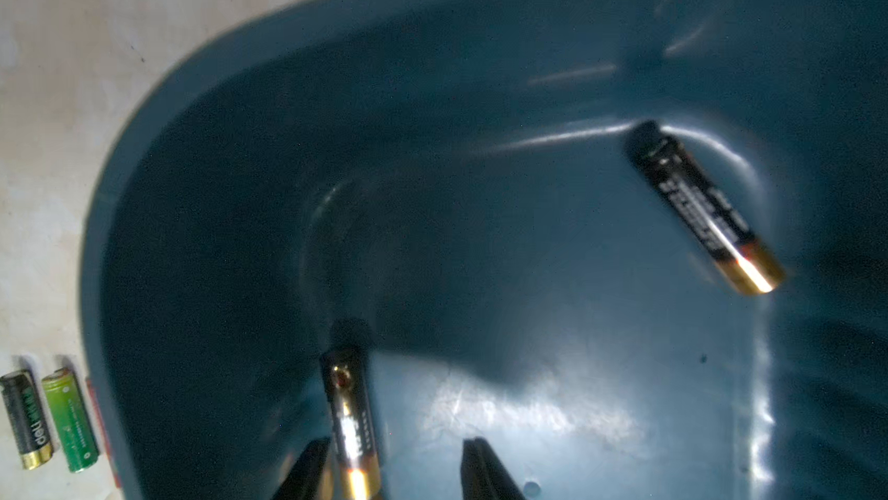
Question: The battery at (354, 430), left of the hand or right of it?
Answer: left

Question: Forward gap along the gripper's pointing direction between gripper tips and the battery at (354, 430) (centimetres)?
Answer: about 1.9 centimetres

